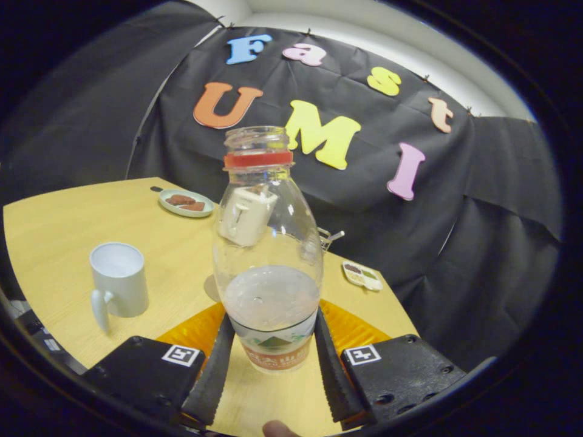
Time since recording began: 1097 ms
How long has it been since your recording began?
It has been 1097 ms since the recording began.

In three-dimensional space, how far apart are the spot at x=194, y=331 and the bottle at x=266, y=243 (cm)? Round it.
about 8 centimetres

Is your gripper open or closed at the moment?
Partly open, around a bottle

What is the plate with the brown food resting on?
The plate is on the light wooden table.

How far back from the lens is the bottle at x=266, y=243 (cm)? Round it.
about 9 centimetres

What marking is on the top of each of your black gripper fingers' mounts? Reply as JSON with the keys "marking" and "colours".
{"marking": "square fiducial tag", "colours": ["black", "white"]}

